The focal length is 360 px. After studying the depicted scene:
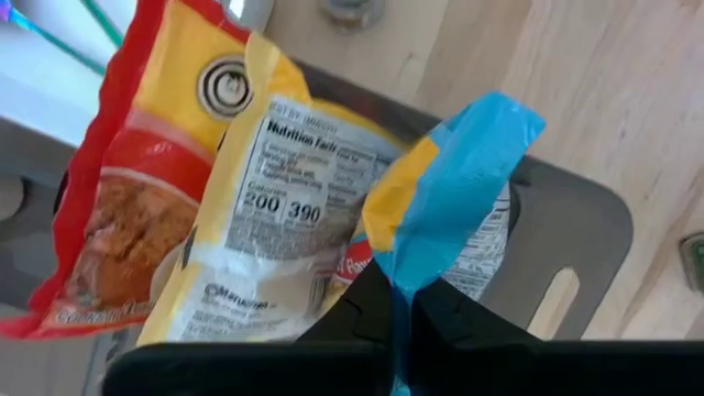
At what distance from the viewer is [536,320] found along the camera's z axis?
0.800ft

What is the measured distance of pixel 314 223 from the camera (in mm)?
133

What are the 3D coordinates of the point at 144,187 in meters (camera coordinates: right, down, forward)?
(-0.071, -0.005, 0.119)

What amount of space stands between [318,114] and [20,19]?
202 mm

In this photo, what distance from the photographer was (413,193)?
79 millimetres

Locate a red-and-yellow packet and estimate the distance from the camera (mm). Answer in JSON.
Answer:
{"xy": [146, 160], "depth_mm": 116}

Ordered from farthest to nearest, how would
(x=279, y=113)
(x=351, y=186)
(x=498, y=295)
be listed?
(x=498, y=295) → (x=351, y=186) → (x=279, y=113)

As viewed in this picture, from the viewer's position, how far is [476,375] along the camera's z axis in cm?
4.7

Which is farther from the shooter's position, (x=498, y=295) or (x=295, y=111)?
(x=498, y=295)

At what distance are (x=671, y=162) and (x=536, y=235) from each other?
9.5cm

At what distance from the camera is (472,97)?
0.22 m

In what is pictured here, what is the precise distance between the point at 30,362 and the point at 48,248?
0.261 feet

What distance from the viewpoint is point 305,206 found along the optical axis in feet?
0.42

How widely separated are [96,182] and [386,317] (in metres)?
0.10

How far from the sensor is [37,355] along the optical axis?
239mm

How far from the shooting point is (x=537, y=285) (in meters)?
0.24

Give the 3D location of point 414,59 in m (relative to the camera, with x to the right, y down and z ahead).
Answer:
(0.036, -0.085, 0.214)

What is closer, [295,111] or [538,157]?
[295,111]
